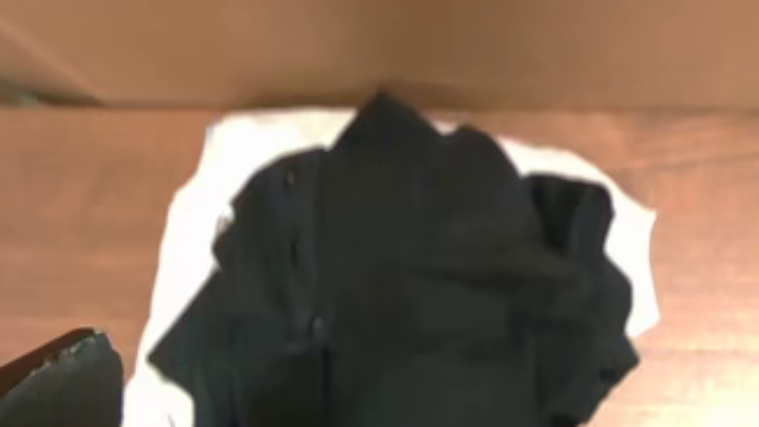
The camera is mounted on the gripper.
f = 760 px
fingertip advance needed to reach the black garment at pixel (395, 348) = 185 millimetres
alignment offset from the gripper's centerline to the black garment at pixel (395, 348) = left 41 millimetres, down 174 millimetres
